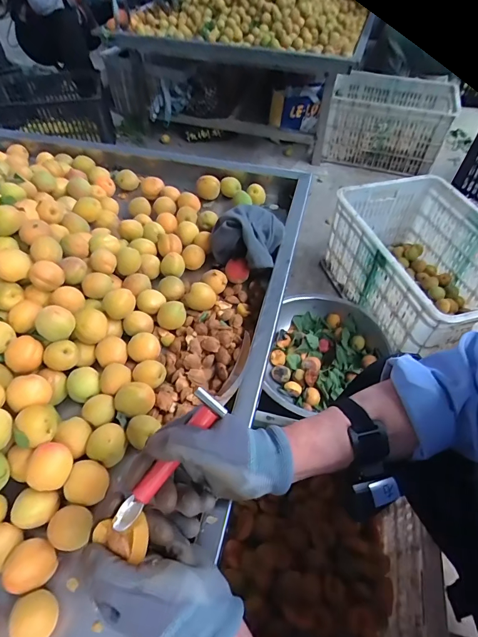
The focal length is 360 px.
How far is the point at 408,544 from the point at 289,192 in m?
0.676

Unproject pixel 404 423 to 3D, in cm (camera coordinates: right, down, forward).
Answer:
(16.0, 10.2, 35.0)

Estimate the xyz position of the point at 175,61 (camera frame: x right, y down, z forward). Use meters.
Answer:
(-0.297, -1.202, 1.693)

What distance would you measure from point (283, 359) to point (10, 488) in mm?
683

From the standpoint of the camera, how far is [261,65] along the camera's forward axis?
1.385 meters

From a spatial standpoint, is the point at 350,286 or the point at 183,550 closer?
the point at 183,550

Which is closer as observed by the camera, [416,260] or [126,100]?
[416,260]

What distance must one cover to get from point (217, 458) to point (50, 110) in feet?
6.087

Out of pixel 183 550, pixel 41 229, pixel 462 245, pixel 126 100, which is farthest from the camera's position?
pixel 126 100

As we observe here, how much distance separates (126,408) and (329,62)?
1339mm

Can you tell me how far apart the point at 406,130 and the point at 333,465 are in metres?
1.496

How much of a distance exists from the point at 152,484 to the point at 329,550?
19.18 inches

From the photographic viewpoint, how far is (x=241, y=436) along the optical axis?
0.324 metres

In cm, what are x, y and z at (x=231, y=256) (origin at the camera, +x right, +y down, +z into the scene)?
(-1.3, -10.7, 63.0)

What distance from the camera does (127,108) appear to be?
7.550 ft

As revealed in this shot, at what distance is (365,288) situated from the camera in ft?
3.331

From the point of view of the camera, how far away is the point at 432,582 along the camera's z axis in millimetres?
491

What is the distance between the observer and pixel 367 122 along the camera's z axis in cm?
142.5

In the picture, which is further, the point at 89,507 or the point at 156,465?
the point at 89,507

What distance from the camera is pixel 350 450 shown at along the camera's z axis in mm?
343

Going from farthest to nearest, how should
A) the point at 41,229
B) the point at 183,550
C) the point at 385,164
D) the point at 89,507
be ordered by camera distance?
the point at 385,164, the point at 41,229, the point at 89,507, the point at 183,550

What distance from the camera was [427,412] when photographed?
351 mm

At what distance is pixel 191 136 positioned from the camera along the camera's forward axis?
1.847 meters
